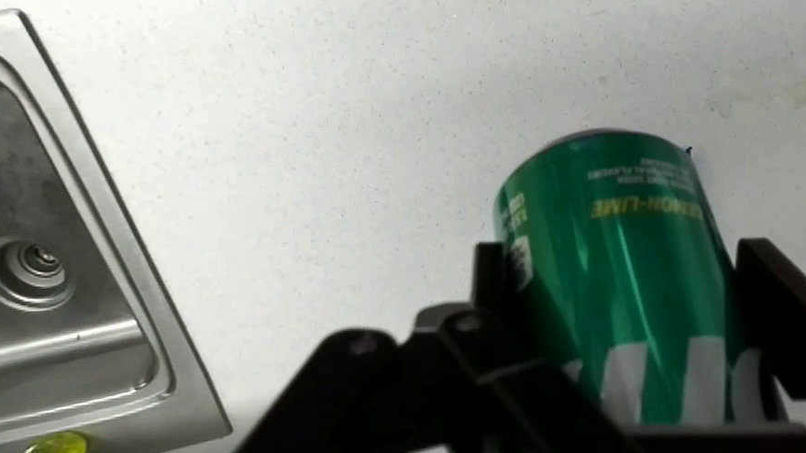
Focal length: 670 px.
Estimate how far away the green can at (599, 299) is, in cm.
15.2
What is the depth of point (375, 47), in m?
0.683
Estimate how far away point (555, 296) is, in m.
0.143
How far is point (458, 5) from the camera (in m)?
0.675
